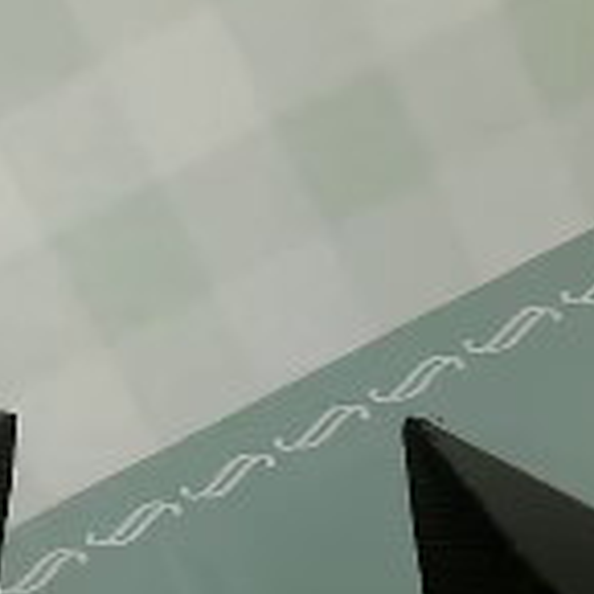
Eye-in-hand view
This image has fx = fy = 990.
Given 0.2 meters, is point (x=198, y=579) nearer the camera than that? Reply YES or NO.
NO
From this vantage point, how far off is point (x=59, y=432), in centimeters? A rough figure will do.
31 centimeters
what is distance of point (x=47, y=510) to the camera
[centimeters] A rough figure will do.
32 centimeters
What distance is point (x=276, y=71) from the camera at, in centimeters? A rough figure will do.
30 centimeters
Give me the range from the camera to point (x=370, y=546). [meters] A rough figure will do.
0.34 meters
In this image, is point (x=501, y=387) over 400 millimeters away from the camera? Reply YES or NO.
NO
